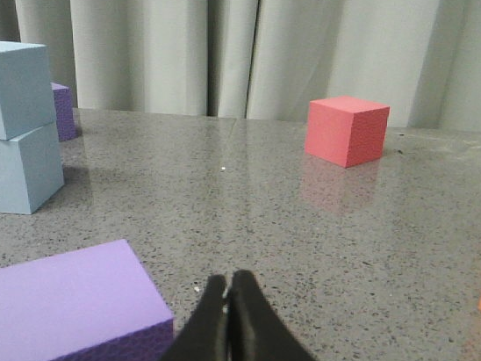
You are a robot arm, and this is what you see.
Asked to hand over the left-hand one of the two as seen in the picture, which would you give, the purple cube @ x=73, y=324 or the pink cube @ x=347, y=125?
[A] the purple cube
[B] the pink cube

A

Suppose the wrist-camera picture is spun 180 degrees. Of the purple cube @ x=73, y=324 or the blue block @ x=1, y=79, which ends up closer to the image's bottom?
[A] the blue block
[B] the purple cube

A

Suppose I flip the picture like a mirror. Where does the pink cube @ x=347, y=125 land relative to the purple cube @ x=73, y=324: right or left?
[A] left
[B] right

A

Which way should the gripper drift, left or right, to bump into the blue block @ x=1, y=79?
[A] right
[B] left

B

For someone facing the lens head-on, which arm, right or left, could reach the blue block @ x=1, y=79 without crossing their body?
[A] right
[B] left

A

